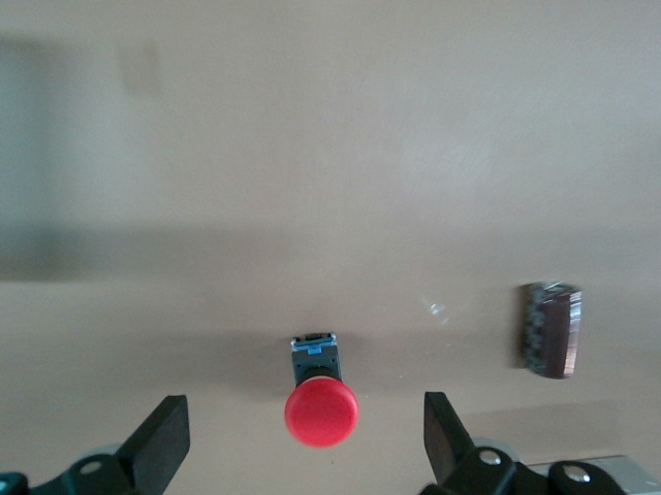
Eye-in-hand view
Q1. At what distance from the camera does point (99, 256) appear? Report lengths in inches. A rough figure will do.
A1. around 10 inches

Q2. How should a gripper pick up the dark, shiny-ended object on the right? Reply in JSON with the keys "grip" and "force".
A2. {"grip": "close the fingers on its two opposite long sides", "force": "gentle but firm"}

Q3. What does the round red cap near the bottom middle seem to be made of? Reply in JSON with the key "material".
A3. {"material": "plastic"}

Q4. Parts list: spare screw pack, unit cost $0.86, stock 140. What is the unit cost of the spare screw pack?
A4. The spare screw pack costs $0.86 per unit.

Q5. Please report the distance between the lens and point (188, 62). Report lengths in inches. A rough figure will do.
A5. around 10 inches

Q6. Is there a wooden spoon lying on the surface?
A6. No, there is no wooden spoon on the surface.

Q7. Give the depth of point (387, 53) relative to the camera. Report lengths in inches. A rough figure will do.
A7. around 10 inches

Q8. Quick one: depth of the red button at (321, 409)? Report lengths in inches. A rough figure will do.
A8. around 8 inches

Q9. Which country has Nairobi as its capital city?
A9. Kenya

